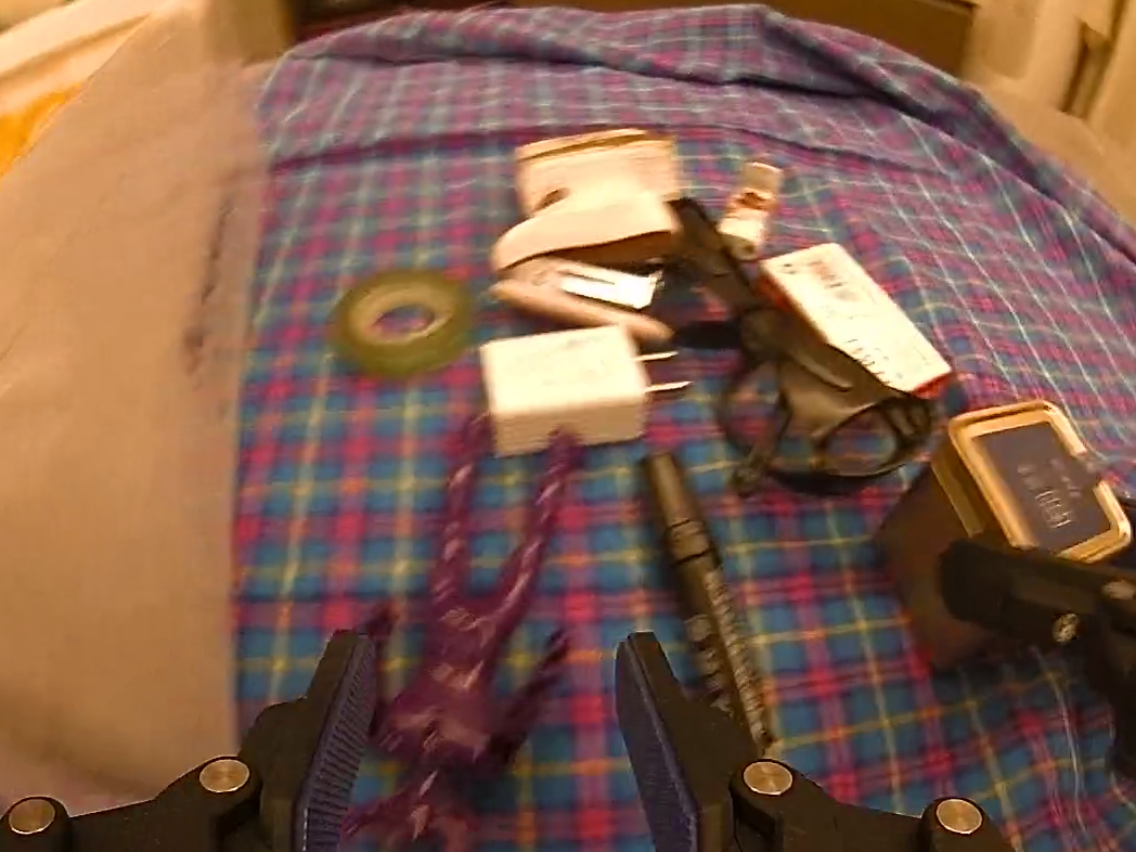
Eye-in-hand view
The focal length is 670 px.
the tape roll width estimate (mm) ... 49
lens-to-black marker distance (mm) ... 138
the tape roll camera depth (mm) ... 211
